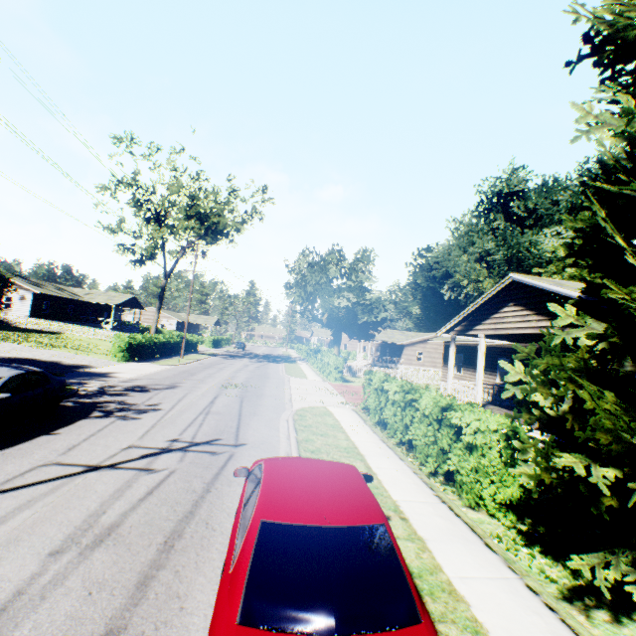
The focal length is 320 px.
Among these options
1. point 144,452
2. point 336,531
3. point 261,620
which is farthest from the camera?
point 144,452

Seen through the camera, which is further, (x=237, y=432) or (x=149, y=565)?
(x=237, y=432)

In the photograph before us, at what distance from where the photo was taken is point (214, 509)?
19.5 feet

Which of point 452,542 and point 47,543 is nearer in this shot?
point 47,543

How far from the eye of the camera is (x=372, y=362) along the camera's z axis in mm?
49656

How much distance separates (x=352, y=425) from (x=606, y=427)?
977 cm

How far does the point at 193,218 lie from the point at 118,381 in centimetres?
1918

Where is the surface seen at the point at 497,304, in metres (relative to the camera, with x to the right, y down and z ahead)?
(7.79, -0.58, 13.80)

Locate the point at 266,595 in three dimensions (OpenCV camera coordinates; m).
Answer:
(-0.41, 2.21, 2.53)

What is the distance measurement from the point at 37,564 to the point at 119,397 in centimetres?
1053

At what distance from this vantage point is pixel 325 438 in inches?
421

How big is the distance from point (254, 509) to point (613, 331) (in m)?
5.76

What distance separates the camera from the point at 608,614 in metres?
4.41

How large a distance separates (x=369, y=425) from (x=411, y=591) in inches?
420

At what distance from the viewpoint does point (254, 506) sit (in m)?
3.39

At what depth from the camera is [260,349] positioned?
7531 centimetres

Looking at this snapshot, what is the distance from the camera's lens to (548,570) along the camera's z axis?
205 inches

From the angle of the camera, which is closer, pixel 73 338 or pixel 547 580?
pixel 547 580

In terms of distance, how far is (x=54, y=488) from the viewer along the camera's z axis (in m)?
6.04

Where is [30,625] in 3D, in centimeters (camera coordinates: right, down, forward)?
(-304, 325, 337)

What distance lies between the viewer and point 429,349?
5091 centimetres

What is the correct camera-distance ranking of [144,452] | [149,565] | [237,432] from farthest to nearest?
[237,432], [144,452], [149,565]

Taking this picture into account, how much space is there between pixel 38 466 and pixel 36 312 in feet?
153
